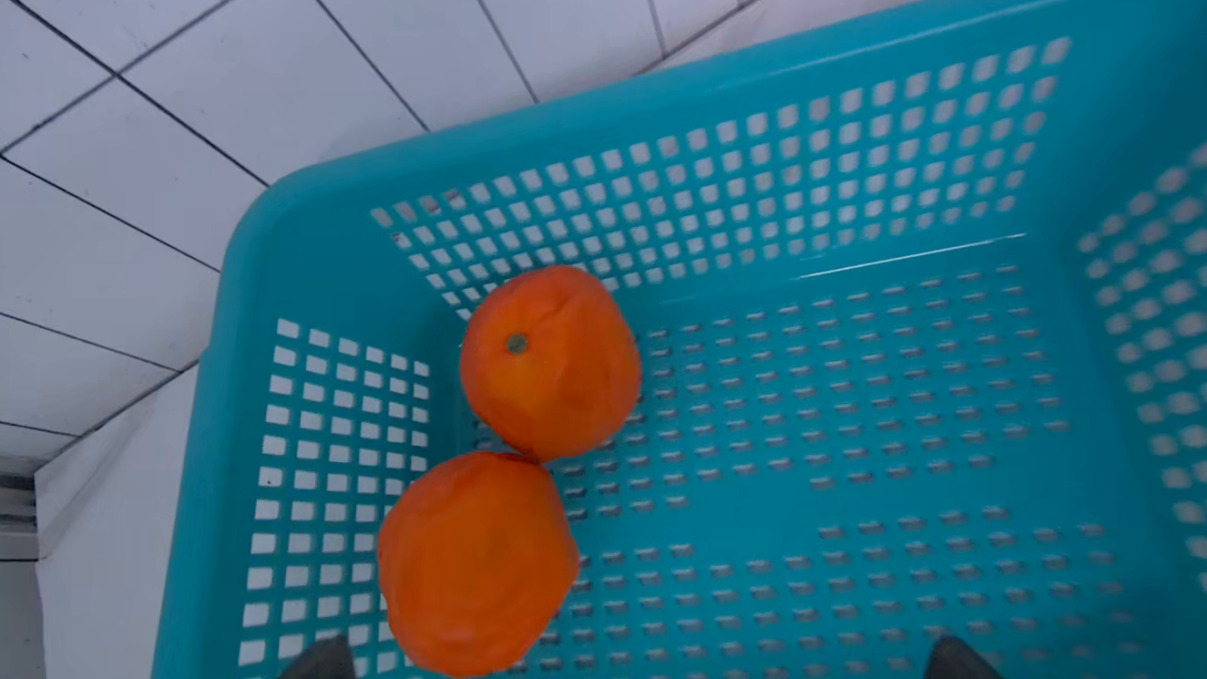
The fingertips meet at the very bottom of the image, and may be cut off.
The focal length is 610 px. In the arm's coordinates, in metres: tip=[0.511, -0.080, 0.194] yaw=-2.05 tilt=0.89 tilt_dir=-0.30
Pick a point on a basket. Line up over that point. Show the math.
Basket: at (760, 53)
Spot straight below the gripper: (714, 624)
Error right in the image ≈ 0.035 m
Error up in the image ≈ 0.160 m
Image right, in the arm's axes = (cos(yaw), sin(yaw)) = (cos(-2.05), sin(-2.05)) = (-0.461, -0.887)
Image up, in the arm's axes = (-sin(yaw), cos(yaw)) = (0.887, -0.461)
Move = error right * image right + error up * image up = 0.035 * (-0.461, -0.887) + 0.160 * (0.887, -0.461) = (0.126, -0.105) m
Target = tip + move = (0.511, -0.080) + (0.126, -0.105) = (0.637, -0.185) m
Distance to move = sqrt(0.126^2 + (-0.105)^2) = 0.164 m
Lined up before the move (within 0.02 m)? 0.164 >= 0.02, so no
